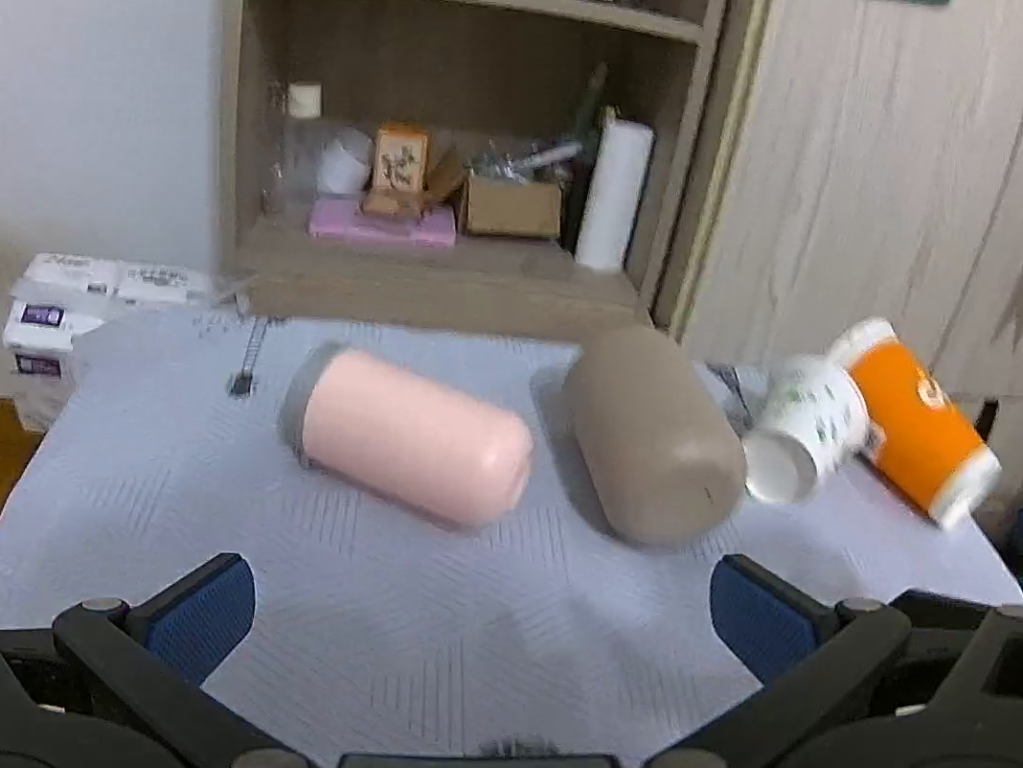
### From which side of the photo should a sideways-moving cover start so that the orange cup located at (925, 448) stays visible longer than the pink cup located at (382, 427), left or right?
left

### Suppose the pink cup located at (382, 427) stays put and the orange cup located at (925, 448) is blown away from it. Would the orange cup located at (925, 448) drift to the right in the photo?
yes

